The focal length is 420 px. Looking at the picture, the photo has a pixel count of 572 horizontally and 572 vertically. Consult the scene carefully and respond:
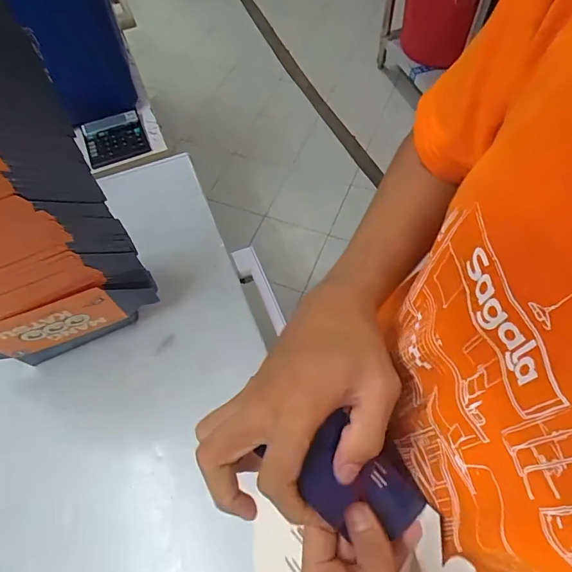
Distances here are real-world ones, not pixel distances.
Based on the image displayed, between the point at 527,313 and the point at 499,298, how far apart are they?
1.7cm

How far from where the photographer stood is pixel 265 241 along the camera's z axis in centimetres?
169.8

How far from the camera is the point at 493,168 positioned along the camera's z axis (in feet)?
0.77

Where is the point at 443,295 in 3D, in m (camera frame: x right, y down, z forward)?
(0.103, 0.006, 0.275)

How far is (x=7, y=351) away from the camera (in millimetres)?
584

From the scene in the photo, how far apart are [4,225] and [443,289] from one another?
1.282ft

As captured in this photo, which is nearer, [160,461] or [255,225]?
[160,461]

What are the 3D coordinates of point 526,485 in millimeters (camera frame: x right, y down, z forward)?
(124, 103, 219)

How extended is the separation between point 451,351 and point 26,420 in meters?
0.64

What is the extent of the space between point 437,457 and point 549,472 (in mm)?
87

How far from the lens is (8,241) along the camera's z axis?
0.41 metres

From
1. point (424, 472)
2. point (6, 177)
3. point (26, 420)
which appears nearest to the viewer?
point (424, 472)

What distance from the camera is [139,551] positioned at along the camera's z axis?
55.2cm

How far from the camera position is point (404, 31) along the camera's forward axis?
6.910ft

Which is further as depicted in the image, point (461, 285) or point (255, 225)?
point (255, 225)

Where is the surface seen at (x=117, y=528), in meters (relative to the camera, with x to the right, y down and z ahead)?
(-0.225, 0.325, 0.566)

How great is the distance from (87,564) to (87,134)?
2.536 ft

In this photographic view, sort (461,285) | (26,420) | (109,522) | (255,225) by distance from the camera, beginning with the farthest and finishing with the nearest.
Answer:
(255,225)
(26,420)
(109,522)
(461,285)

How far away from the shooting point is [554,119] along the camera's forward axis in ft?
0.65

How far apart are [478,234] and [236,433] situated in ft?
0.59

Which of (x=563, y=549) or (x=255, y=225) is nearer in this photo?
(x=563, y=549)

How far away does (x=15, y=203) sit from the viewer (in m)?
0.38

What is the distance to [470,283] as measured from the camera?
0.801ft
